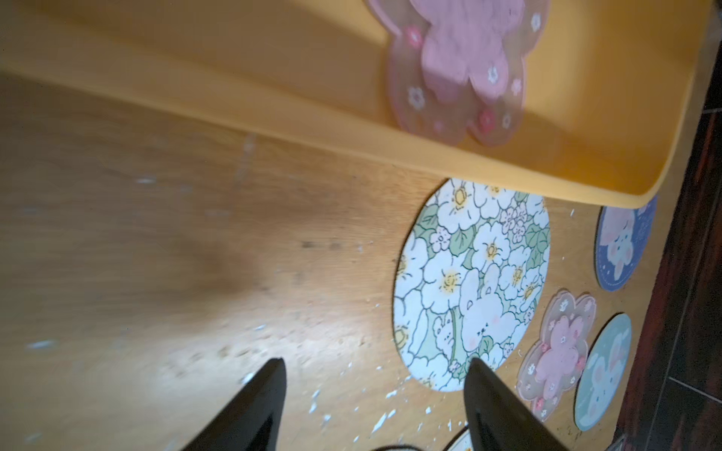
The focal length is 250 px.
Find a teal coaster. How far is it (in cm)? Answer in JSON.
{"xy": [604, 374], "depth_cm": 38.5}
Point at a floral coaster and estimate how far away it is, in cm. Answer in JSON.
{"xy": [472, 280], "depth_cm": 19.9}
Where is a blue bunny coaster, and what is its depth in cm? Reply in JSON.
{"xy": [623, 242], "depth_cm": 33.5}
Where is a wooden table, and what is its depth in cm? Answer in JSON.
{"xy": [156, 254], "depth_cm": 10.0}
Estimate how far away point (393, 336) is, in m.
0.17
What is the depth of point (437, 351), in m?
0.19
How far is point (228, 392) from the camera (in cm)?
12.2
